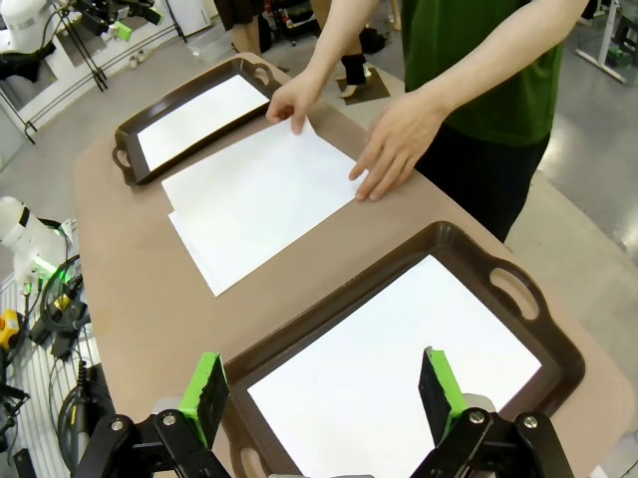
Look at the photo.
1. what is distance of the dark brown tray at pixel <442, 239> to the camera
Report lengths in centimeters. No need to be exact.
47
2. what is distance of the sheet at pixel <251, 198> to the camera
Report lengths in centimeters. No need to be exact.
59
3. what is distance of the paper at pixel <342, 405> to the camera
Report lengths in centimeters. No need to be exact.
39
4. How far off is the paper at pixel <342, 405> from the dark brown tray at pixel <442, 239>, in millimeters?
252
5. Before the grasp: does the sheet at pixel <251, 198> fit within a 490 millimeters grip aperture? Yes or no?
Yes.
